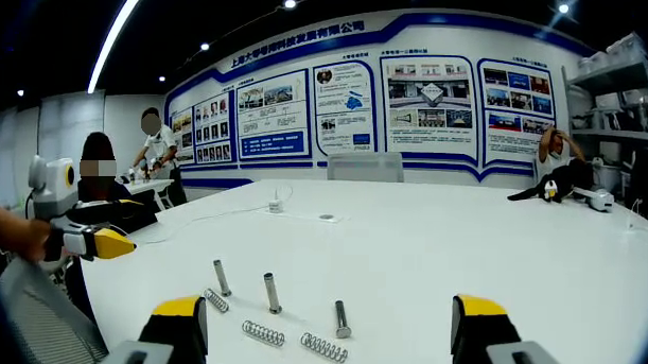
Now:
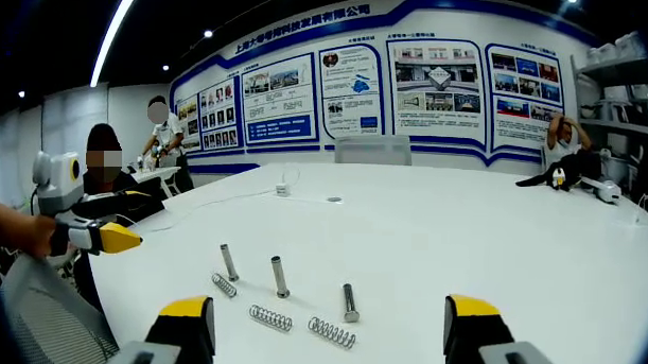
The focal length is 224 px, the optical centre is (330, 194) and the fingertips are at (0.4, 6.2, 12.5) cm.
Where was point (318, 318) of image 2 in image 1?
[310, 334]
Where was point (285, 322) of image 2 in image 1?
[278, 337]
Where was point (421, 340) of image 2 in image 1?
[413, 354]
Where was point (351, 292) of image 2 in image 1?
[343, 309]
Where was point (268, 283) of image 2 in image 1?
[261, 299]
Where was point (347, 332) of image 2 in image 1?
[339, 348]
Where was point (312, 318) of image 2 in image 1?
[304, 334]
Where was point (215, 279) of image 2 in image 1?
[207, 294]
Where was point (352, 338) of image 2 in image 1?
[344, 353]
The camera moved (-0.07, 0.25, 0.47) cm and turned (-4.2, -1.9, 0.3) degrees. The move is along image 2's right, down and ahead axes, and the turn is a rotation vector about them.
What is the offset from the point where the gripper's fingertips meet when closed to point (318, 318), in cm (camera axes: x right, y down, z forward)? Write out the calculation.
In image 1: (310, 334)
Lens distortion: too large to triangulate
Depth by eye ~ 21.4 cm
Right of the camera ~ -1.3 cm
Down from the camera ~ 13.3 cm
Offset = (right, down, depth) - fingertips = (-1.3, 13.3, 21.4) - (0.4, 6.2, 12.5) = (-1.7, 7.1, 8.9) cm
Between the fingers? no
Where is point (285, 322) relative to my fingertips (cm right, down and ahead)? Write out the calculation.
In image 1: (278, 337)
Lens distortion: too large to triangulate
Depth by eye ~ 21.3 cm
Right of the camera ~ -4.9 cm
Down from the camera ~ 13.9 cm
Offset = (right, down, depth) - fingertips = (-4.9, 13.9, 21.3) - (0.4, 6.2, 12.5) = (-5.3, 7.7, 8.8) cm
Between the fingers? no
